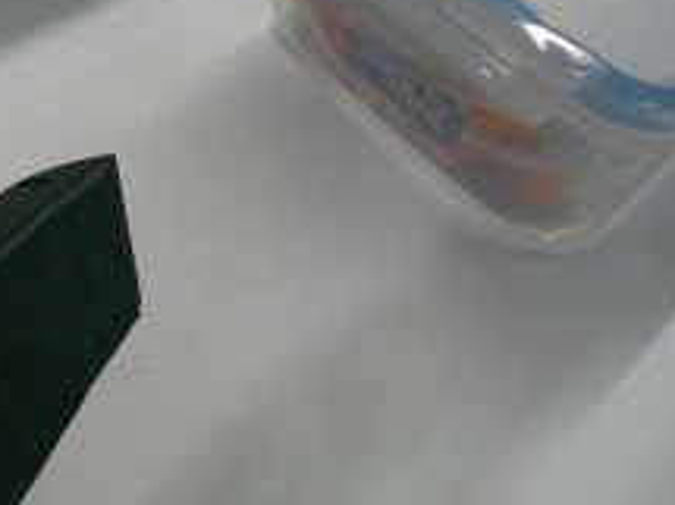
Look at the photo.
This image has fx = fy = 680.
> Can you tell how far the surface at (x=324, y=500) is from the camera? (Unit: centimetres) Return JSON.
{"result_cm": 14.3}
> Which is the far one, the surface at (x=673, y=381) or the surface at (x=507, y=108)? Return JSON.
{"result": "surface at (x=673, y=381)"}
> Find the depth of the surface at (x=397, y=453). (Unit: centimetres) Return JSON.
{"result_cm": 14.8}
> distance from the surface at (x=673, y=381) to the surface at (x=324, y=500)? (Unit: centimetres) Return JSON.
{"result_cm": 8.5}
